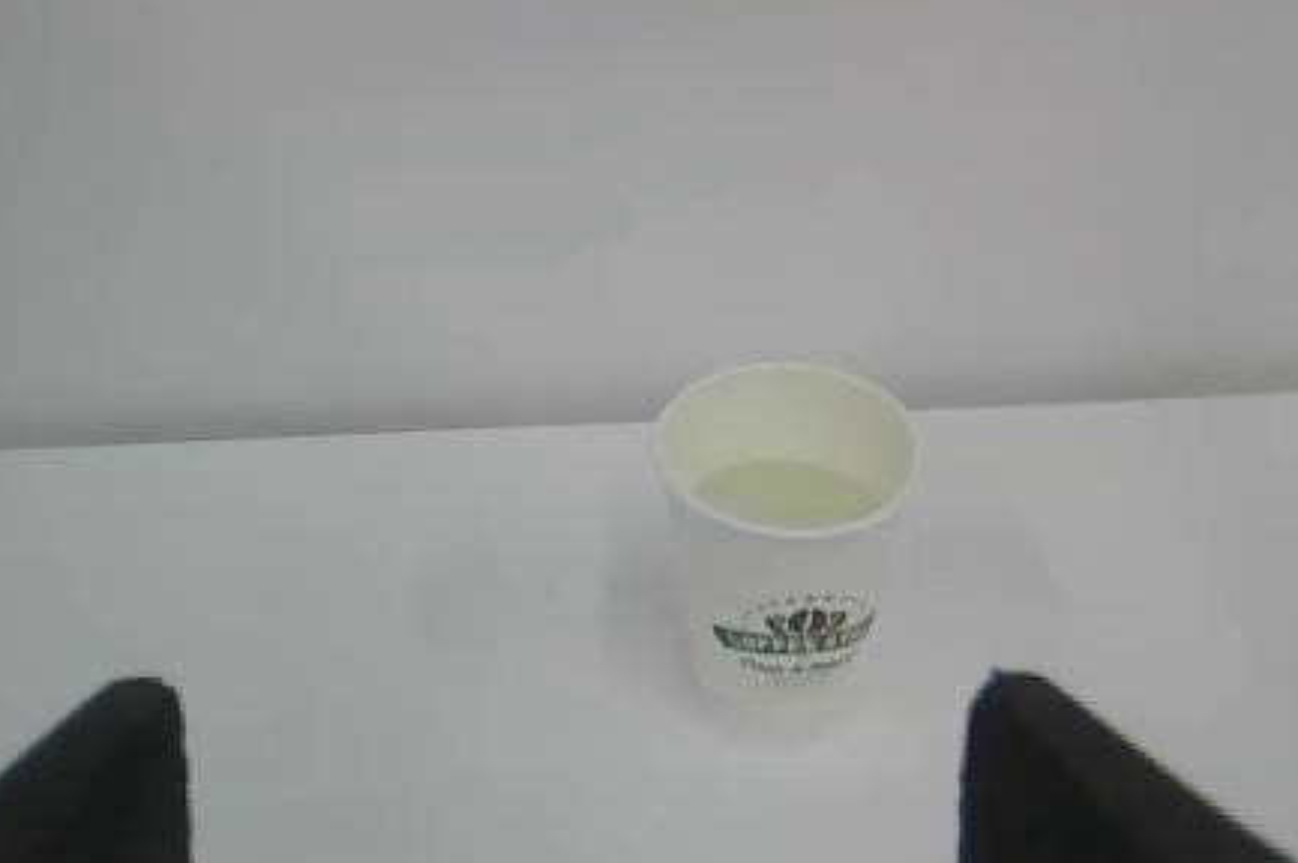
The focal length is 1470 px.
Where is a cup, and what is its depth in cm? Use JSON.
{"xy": [786, 540], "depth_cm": 41.3}
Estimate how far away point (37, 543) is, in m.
0.615
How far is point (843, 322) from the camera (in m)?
0.631
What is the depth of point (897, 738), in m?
0.499
